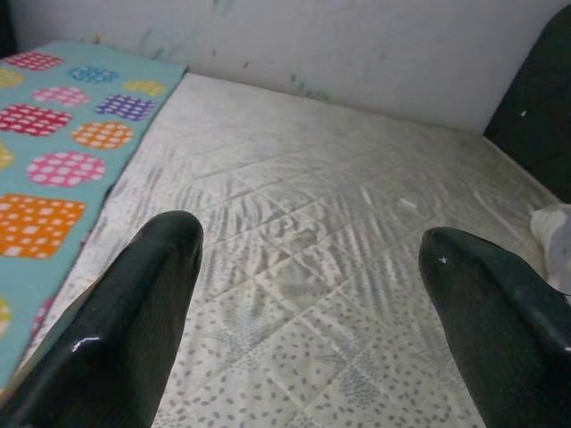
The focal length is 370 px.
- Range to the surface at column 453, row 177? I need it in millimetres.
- Approximately 1105 mm.
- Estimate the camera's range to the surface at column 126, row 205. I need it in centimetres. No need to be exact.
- The camera is 65 cm from the surface at column 126, row 205.
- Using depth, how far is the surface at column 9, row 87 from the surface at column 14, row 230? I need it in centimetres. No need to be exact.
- About 55 cm, straight-line.
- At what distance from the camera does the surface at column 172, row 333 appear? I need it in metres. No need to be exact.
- That's 0.08 m.
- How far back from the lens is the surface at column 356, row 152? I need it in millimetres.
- I'd estimate 1080 mm.
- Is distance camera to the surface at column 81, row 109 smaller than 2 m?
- yep
